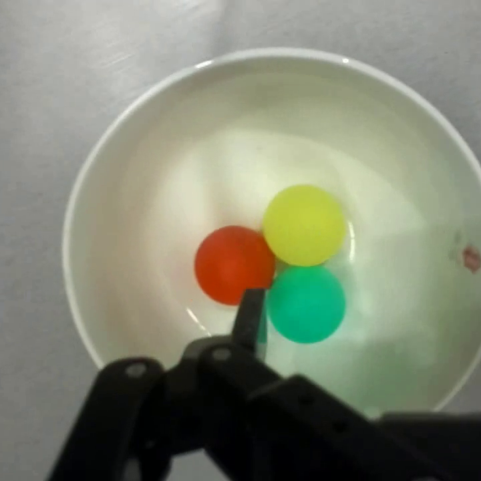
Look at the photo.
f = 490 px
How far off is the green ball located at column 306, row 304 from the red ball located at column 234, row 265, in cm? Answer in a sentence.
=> distance from the red ball located at column 234, row 265 to the green ball located at column 306, row 304 is roughly 4.0 cm
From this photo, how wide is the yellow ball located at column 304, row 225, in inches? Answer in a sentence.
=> In reality, the yellow ball located at column 304, row 225 is 1.6 in wide.
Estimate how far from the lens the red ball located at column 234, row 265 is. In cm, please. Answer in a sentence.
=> From the viewpoint of this photo, the red ball located at column 234, row 265 is 22.8 cm away.
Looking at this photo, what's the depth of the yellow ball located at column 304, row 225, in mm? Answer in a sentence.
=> In this image, the depth of the yellow ball located at column 304, row 225 is roughly 227 mm.
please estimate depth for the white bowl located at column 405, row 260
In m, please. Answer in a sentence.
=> The depth of the white bowl located at column 405, row 260 is 0.251 m.
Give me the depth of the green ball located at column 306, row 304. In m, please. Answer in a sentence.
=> Seen from the camera, the green ball located at column 306, row 304 lies at a depth of 0.237 m.
